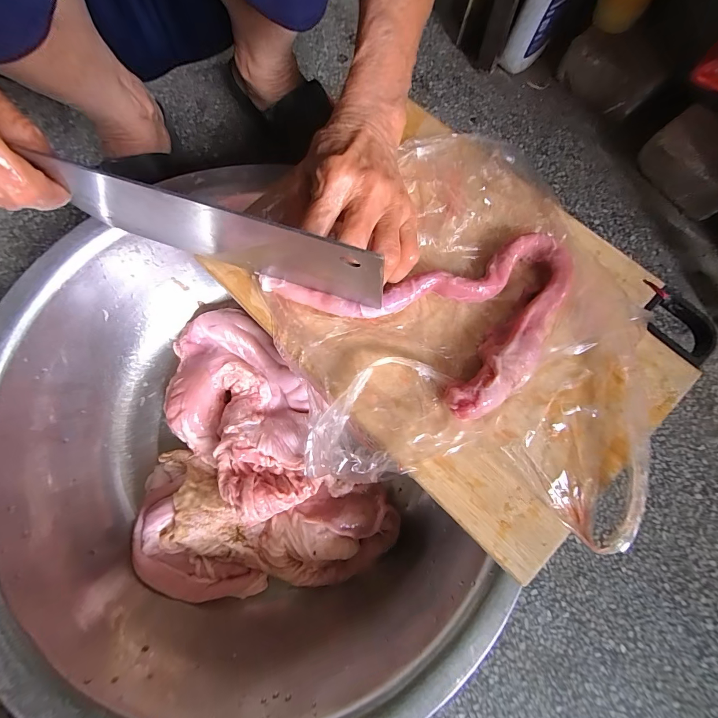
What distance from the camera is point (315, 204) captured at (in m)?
0.208

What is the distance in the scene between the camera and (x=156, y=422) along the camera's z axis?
0.367 metres

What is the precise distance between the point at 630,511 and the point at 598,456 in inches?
1.35

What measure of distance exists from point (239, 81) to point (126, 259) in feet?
0.912

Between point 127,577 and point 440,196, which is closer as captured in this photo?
point 440,196

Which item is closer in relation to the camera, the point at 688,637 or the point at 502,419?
the point at 502,419

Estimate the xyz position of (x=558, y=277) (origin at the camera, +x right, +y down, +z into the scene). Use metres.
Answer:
(0.138, -0.057, 0.238)

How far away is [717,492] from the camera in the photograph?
0.362m

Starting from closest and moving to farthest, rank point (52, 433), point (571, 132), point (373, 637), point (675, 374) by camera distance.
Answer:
point (675, 374)
point (373, 637)
point (52, 433)
point (571, 132)

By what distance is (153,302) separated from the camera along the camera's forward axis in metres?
0.361

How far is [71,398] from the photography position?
320 millimetres

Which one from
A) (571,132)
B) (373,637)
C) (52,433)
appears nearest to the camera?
(373,637)

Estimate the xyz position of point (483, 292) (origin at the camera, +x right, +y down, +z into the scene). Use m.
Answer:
(0.089, -0.047, 0.244)

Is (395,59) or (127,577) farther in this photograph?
(127,577)

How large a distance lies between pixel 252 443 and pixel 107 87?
0.344m

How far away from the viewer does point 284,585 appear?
34.7 cm

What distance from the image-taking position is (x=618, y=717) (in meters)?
0.313

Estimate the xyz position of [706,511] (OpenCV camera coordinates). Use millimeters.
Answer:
(361, 159, 357)

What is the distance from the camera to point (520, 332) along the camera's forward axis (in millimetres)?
228

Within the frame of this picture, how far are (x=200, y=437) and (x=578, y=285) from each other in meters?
0.349

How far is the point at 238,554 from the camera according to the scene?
31.2 centimetres

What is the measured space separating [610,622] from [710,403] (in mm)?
257

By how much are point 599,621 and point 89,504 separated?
491mm
